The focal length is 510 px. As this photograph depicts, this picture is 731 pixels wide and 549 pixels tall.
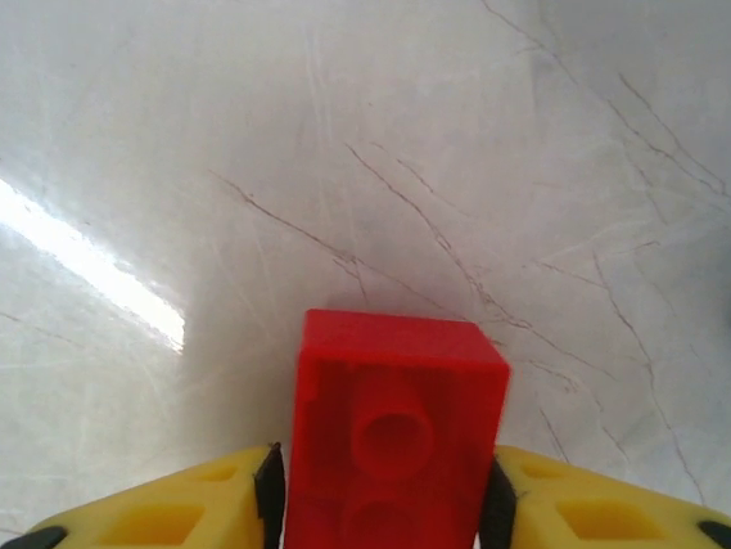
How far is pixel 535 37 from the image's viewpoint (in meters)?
0.09

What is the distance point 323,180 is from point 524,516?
0.199 feet

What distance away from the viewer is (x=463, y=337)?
86 mm

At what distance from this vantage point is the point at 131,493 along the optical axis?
2.81 inches

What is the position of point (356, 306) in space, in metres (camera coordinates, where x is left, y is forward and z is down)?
(0.002, 0.095, 0.006)

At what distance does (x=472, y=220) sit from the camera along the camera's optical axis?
92 mm

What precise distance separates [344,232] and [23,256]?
2.23 inches

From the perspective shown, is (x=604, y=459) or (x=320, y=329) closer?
(x=320, y=329)

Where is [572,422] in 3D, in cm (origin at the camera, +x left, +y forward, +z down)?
(-4.4, 10.5, 3.1)

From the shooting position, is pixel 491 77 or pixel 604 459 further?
pixel 604 459

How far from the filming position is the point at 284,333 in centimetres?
9.6

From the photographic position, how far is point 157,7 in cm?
8.0

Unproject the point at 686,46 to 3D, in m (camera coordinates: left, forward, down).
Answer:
(-0.056, 0.087, -0.040)

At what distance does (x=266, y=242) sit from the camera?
0.09 meters

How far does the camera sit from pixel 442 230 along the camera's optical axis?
0.304ft

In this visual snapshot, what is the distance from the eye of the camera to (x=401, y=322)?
91mm

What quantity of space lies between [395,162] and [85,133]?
5.2cm

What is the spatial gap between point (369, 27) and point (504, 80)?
0.081ft

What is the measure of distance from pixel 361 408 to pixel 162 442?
5.0 centimetres

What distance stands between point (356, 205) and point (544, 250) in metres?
0.04
